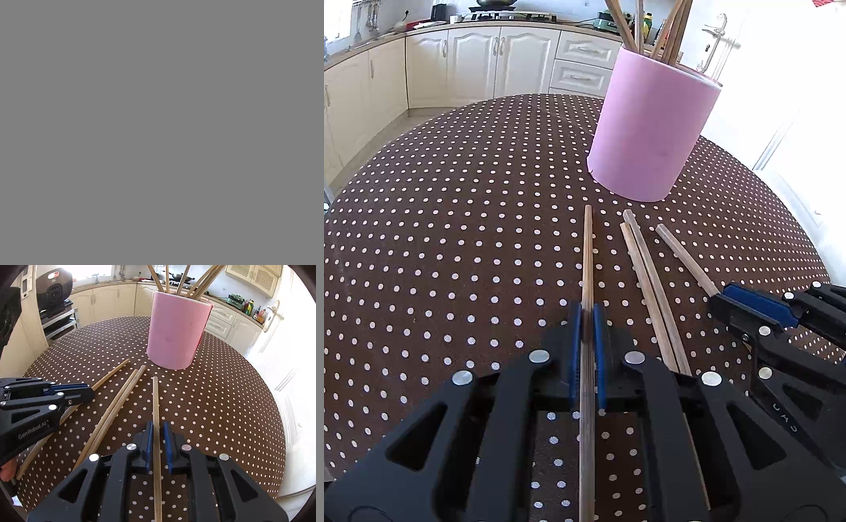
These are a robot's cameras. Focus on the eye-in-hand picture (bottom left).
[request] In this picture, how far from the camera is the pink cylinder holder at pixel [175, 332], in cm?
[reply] 13.9 cm.
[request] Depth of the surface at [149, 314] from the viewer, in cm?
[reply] 173.9 cm.
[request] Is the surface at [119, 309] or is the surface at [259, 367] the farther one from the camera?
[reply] The surface at [119, 309].
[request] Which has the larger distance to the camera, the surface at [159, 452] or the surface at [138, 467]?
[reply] The surface at [159, 452].
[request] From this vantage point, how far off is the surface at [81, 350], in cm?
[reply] 18.8 cm.
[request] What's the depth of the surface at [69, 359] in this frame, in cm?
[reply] 17.2 cm.
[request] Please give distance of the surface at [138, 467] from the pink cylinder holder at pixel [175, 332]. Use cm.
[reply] 14.7 cm.
